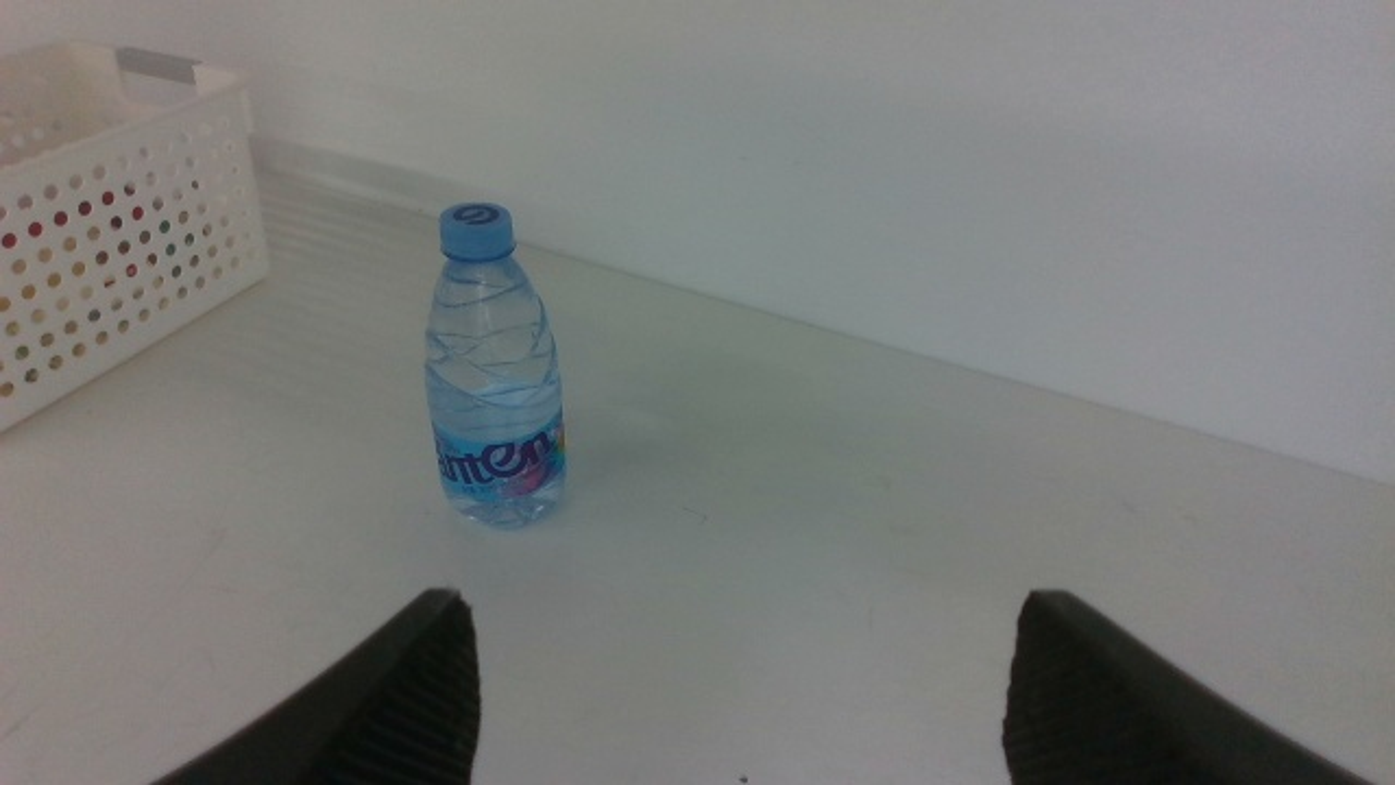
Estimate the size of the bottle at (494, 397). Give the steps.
Real size ≈ 16.3 cm
Edges: (470, 203), (510, 525)
Size in the image = sqrt((510 - 470)^2 + (525 - 203)^2) = 324 px
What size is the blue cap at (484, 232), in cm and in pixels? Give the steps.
Real size ≈ 3.0 cm
Edges: (441, 232), (511, 232)
Size in the image = 511 - 441 = 70 px
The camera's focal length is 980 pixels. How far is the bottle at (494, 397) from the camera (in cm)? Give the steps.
Depth = focal length * real size / size in the image = 980 * 16.3 / 324 = 49.3 cm
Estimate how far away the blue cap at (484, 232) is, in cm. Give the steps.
Depth = focal length * real size / size in the image = 980 * 3.0 / 70 = 42.0 cm
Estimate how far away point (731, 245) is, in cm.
68.1
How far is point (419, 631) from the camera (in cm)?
10.0
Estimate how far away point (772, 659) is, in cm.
44.3
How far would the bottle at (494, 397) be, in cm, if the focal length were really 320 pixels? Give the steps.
Depth = focal length * real size / size in the image = 320 * 16.3 / 324 = 16.1 cm
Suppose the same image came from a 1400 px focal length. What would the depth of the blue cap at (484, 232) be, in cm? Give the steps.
Depth = focal length * real size / size in the image = 1400 * 3.0 / 70 = 60.0 cm
